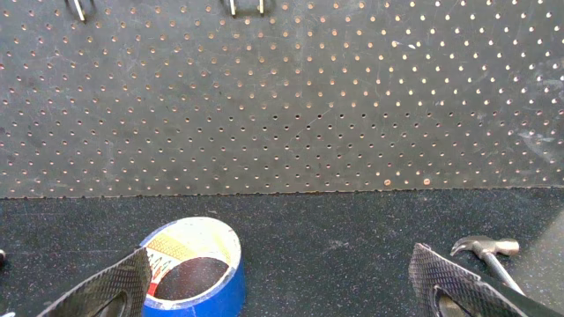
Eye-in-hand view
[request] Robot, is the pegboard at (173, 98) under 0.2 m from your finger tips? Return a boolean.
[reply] false
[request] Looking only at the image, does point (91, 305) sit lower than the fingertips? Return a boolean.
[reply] true
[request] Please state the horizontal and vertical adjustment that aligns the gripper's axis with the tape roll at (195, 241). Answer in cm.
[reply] 8.8 left; 13.2 down
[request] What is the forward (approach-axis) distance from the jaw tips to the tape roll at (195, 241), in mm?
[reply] 139
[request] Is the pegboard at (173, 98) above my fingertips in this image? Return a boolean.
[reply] true
